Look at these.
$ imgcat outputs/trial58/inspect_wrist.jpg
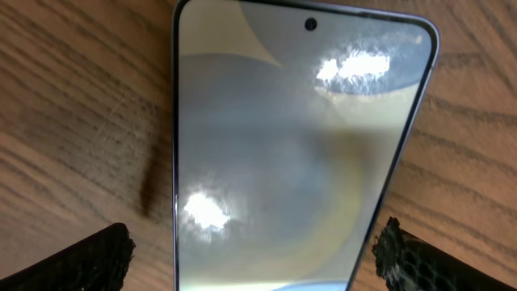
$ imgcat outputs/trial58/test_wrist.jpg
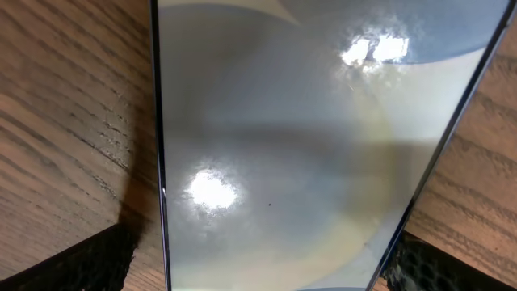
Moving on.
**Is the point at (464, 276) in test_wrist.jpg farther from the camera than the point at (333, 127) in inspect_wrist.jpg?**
No

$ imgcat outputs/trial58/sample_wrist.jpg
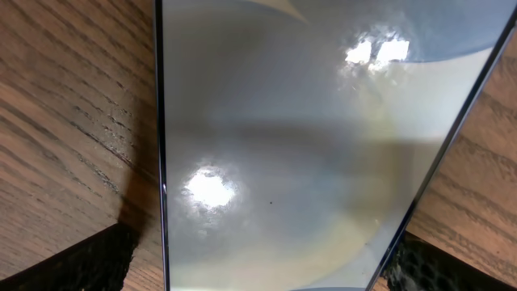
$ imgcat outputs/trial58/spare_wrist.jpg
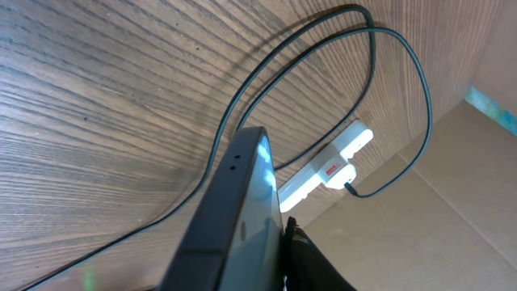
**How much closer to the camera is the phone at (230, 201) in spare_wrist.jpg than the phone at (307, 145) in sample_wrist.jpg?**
2.7 centimetres

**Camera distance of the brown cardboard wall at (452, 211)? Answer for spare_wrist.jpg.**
63.8 centimetres

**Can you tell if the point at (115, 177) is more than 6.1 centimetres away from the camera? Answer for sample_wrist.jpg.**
Yes

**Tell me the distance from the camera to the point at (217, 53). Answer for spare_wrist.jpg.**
18.9 centimetres

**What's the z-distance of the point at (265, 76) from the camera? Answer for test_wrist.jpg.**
7.0 centimetres

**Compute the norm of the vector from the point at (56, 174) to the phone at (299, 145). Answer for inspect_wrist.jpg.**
9.1 centimetres

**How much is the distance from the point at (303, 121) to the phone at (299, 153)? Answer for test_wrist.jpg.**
1.1 centimetres

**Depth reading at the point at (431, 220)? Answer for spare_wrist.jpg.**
65.6 centimetres

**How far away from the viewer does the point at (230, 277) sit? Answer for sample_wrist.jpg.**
10.6 centimetres

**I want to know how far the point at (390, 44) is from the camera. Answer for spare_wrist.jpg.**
30.1 centimetres

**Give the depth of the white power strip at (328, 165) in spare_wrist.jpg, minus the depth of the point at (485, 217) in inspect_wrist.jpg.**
28.9 centimetres

